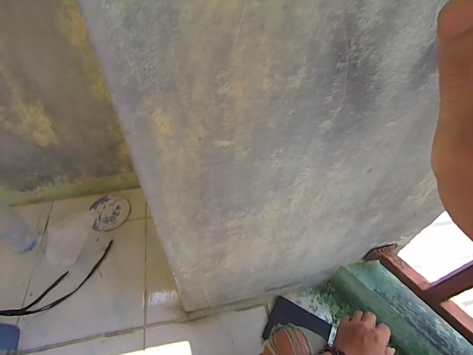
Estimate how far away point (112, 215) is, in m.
0.834
